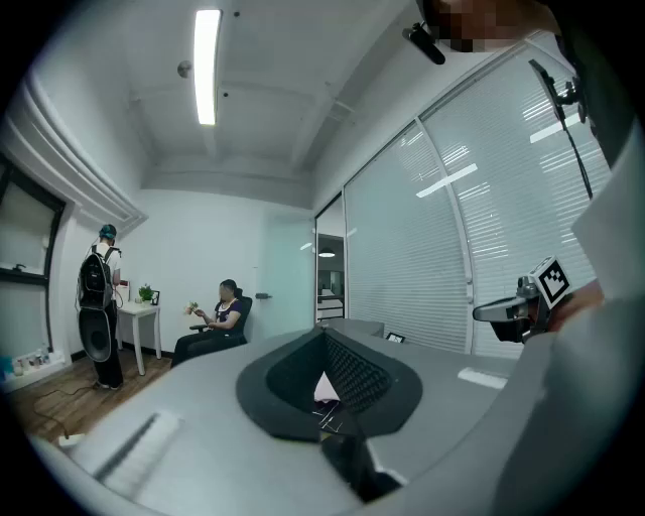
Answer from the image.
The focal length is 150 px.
Input: Pixel (352,251) or pixel (185,220): which one is nearer the camera?
Output: Pixel (352,251) is closest.
Input: Which one's nearer, pixel (302,208) or pixel (427,271)?
Output: That would be pixel (427,271).
Input: From where this photo was taken, how far away is pixel (289,203)? Roughly is fine.
Output: It's about 2.7 metres away.
